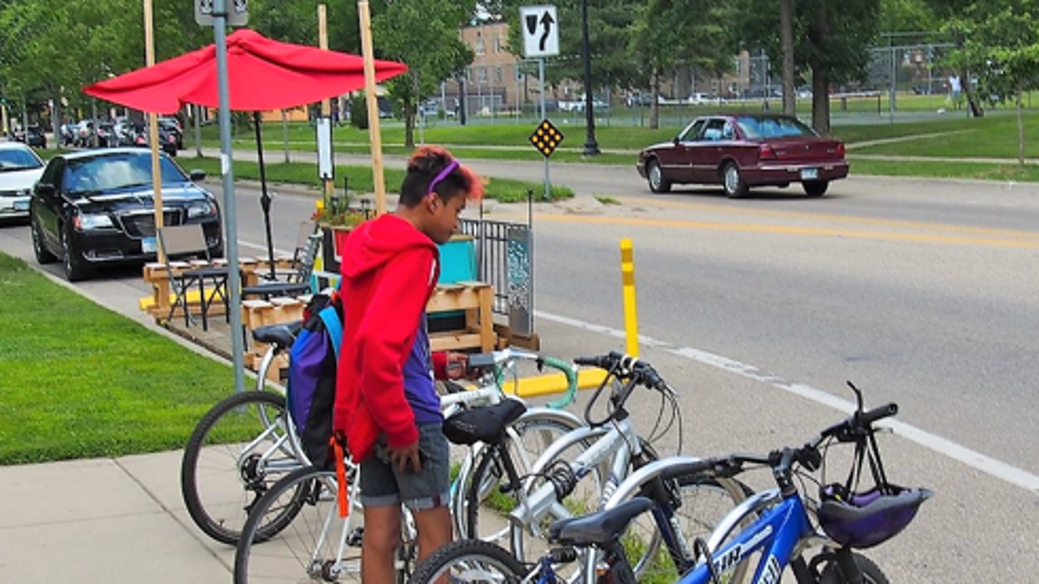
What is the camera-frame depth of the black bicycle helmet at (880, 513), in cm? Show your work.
Opposite edges: (818, 505), (927, 499)
Physical size parallel to the image plane ~ 29.0 cm
Size in the image = sqrt((927 - 818)**2 + (505 - 499)**2) = 109 px
Focal length ~ 1710 px
Distance from the camera = focal length * physical size / size in the image = 1710 * 29.0 / 109 = 455.0 cm
